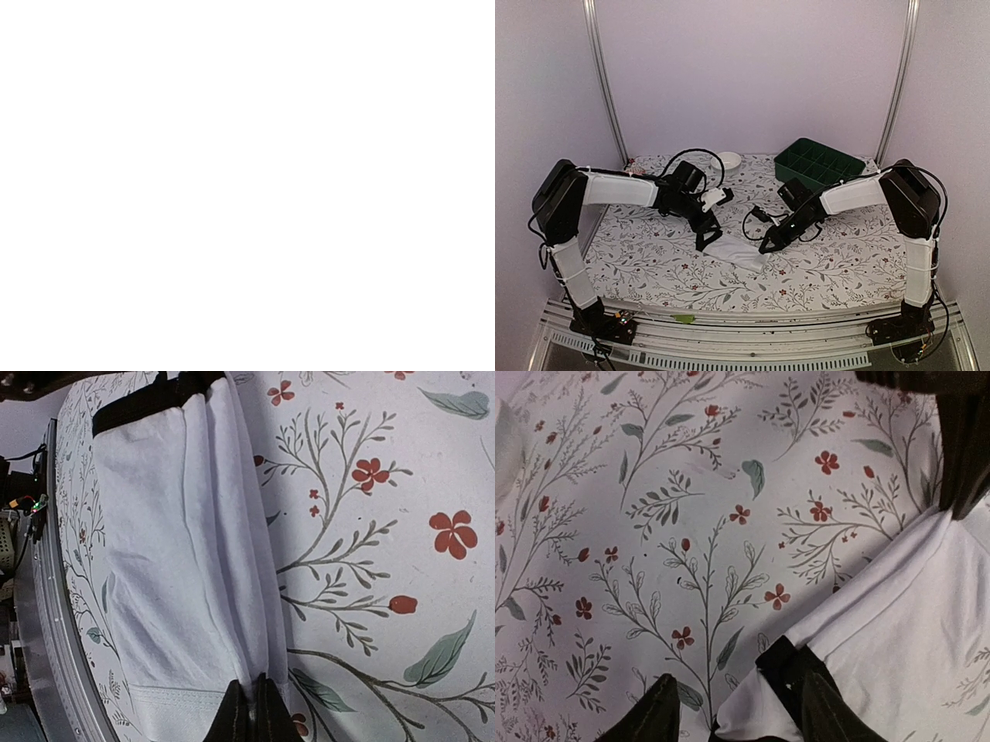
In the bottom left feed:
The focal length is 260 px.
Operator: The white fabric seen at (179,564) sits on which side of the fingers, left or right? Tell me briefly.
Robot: Looks like left.
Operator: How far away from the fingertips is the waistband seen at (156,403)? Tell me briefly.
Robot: Something like 13.8 cm.
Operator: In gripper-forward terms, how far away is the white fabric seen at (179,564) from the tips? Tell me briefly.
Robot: Roughly 3.1 cm ahead of the tips.
